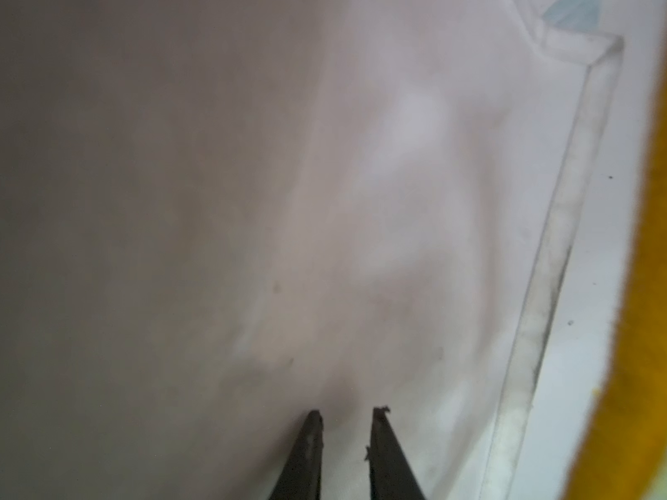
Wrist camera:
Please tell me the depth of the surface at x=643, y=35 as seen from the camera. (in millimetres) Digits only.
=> 166
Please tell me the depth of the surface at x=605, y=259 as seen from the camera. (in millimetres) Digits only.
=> 159
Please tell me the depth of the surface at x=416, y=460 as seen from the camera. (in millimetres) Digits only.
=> 123
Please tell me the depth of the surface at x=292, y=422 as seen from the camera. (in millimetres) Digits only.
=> 99
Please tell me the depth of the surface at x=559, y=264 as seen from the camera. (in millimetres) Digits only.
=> 163
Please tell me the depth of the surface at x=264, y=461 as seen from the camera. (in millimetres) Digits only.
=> 96
